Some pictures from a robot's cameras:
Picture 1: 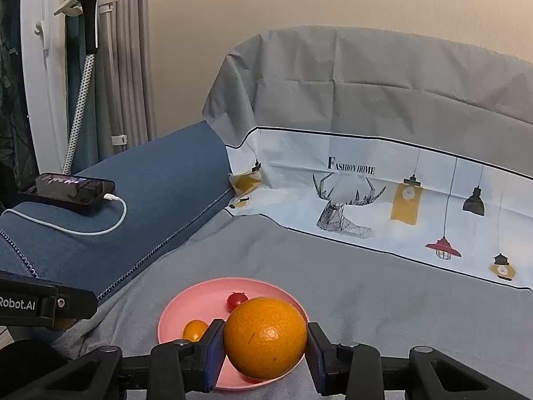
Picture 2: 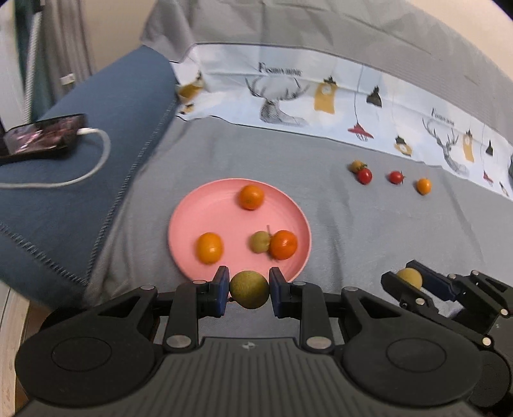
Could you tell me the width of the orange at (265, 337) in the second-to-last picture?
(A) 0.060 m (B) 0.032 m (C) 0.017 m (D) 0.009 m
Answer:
(B) 0.032 m
